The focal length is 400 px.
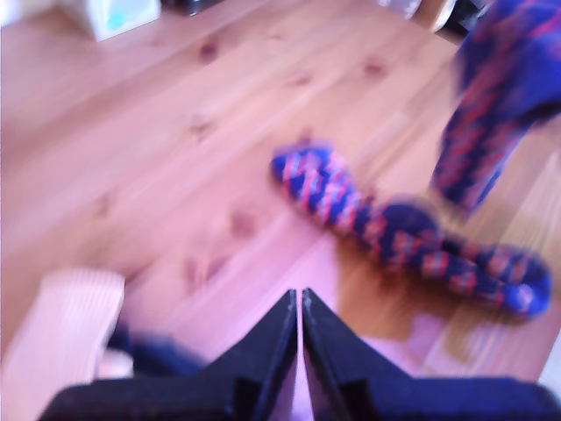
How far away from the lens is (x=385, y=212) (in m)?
0.371

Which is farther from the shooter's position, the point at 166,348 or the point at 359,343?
the point at 166,348

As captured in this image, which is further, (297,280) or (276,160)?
(276,160)

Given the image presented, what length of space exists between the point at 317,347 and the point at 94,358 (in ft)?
0.808

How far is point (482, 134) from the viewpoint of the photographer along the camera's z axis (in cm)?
26.0

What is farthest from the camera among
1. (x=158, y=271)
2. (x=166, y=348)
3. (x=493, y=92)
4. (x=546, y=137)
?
(x=546, y=137)

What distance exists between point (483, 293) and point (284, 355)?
0.313 m

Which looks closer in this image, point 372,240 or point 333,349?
point 333,349

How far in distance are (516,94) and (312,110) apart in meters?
0.299

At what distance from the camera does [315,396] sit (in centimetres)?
10.5

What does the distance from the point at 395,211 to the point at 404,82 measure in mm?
270

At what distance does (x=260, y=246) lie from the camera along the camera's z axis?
1.285ft

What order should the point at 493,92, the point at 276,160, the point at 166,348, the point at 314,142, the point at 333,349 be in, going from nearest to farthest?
the point at 333,349, the point at 493,92, the point at 166,348, the point at 276,160, the point at 314,142

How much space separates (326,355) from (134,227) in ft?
1.112

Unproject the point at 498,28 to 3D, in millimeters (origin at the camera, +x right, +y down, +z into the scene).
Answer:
(125, -110, 235)

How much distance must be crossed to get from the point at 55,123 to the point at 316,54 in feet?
1.144

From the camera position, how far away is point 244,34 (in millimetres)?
577

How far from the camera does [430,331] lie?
0.362 meters

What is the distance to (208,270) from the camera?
0.371 meters

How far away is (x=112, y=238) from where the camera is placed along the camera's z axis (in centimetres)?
37.8

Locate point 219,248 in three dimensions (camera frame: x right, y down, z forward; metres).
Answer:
(-0.065, 0.032, 0.385)

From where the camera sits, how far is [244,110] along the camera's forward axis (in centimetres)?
49.3

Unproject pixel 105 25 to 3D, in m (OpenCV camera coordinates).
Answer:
(-0.238, -0.250, 0.525)
